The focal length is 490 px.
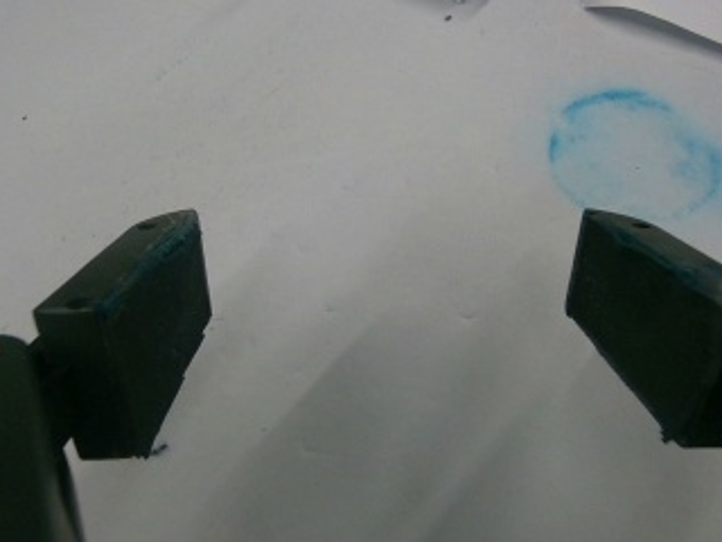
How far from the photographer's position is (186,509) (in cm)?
11.4

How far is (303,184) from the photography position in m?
0.154

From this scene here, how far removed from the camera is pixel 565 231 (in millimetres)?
132

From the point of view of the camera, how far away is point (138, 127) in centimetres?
17.8

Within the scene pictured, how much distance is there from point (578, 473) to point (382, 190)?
90 mm

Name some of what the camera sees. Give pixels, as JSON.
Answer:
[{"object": "smeared blue ring", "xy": [635, 154]}]

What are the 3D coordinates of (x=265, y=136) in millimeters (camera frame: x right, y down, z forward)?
(-32, -45, 166)

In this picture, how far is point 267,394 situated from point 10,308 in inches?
3.51

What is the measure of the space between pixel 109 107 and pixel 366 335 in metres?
0.138

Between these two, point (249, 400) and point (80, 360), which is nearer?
point (80, 360)

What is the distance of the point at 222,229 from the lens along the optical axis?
150 millimetres

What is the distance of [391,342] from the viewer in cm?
12.5

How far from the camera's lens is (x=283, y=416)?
0.396 ft

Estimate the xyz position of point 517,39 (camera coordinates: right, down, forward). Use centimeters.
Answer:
(5.4, -8.0, 16.9)

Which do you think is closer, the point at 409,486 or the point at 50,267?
the point at 409,486

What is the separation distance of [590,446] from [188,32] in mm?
204

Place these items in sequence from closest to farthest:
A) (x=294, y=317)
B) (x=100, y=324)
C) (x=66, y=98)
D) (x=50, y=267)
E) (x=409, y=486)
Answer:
(x=100, y=324), (x=409, y=486), (x=294, y=317), (x=50, y=267), (x=66, y=98)

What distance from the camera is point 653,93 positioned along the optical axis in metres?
0.149
